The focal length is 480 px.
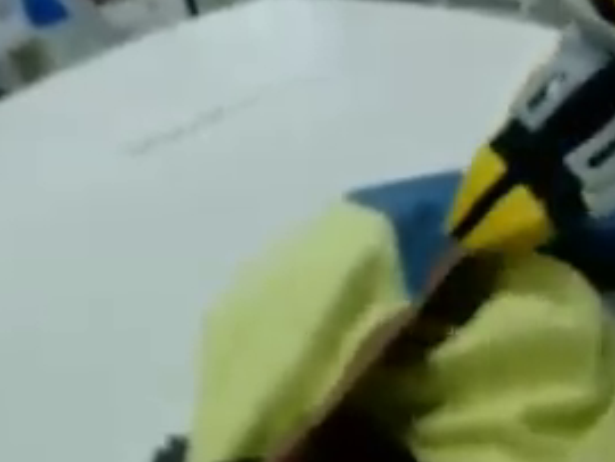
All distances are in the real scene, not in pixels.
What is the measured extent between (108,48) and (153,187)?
6.465 feet

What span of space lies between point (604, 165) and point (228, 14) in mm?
1063

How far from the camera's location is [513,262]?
0.212 meters

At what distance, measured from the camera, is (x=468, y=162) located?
388mm

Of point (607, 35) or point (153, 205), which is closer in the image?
point (607, 35)

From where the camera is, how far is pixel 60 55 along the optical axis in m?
1.933

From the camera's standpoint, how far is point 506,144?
21.9cm

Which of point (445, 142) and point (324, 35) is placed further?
point (324, 35)

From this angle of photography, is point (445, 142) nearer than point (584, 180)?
No

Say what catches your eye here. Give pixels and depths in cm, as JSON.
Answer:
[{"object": "garment", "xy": [486, 413], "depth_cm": 16.6}]

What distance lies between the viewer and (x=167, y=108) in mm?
575

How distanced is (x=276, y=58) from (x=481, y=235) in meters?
0.560

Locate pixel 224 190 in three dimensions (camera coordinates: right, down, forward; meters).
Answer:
(-0.067, -0.034, 0.390)

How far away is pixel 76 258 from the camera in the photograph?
1.108ft

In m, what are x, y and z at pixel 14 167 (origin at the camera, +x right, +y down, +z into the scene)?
(-0.352, -0.087, 0.511)

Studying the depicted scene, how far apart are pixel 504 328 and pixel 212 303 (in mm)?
170

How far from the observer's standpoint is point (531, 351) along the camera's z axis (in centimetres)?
17.5

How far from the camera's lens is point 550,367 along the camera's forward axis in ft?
0.569
